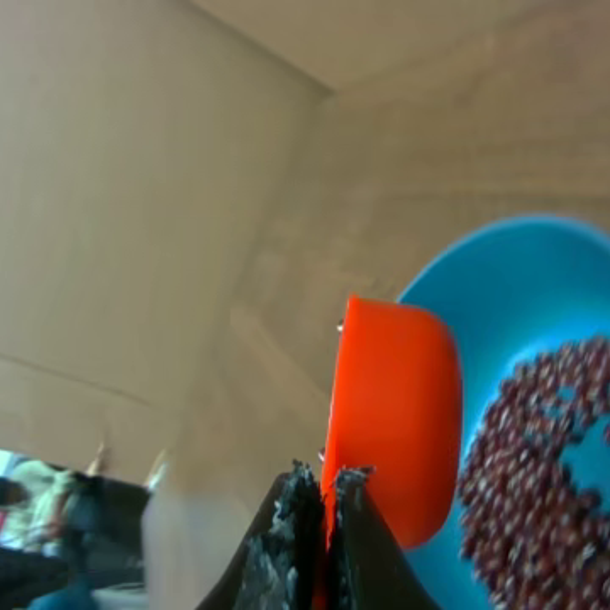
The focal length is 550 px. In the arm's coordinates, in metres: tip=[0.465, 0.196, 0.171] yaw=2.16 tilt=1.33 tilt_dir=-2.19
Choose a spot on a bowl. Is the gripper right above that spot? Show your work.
Bowl: at (536, 285)
Where the gripper would land: right of the image
Offset right in the image ~ -0.015 m
Offset up in the image ~ 0.122 m
Image right, in the arm's axes = (cos(yaw), sin(yaw)) = (cos(2.16), sin(2.16)) = (-0.556, 0.831)
Image up, in the arm's axes = (-sin(yaw), cos(yaw)) = (-0.831, -0.556)
Move = offset right * image right + offset up * image up = -0.015 * (-0.556, 0.831) + 0.122 * (-0.831, -0.556) = (-0.093, -0.080) m
New position = tip + move = (0.465, 0.196) + (-0.093, -0.080) = (0.372, 0.116) m
Distance to move = sqrt((-0.093)**2 + (-0.080)**2) = 0.123 m
Lined up (within 0.02 m)? 0.123 >= 0.02, so no
